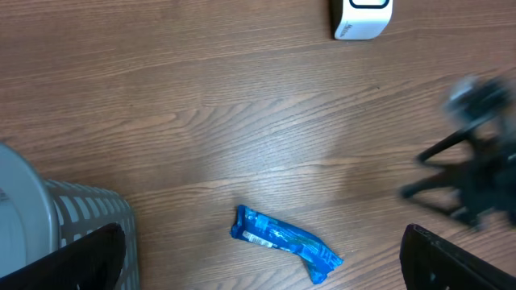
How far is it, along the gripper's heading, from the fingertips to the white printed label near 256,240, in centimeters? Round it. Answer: 23
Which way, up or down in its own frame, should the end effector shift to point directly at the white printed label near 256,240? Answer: down
